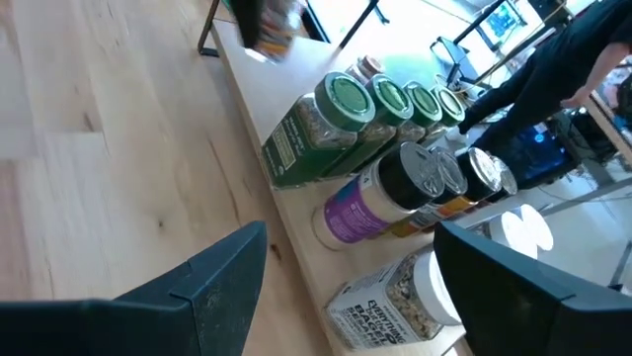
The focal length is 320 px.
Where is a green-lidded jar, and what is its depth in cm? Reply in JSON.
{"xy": [330, 114], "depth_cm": 21.8}
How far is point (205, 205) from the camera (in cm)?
29.0
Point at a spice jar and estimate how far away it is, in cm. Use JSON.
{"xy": [396, 186], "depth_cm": 21.8}
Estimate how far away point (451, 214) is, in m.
0.31
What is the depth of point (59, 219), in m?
0.23
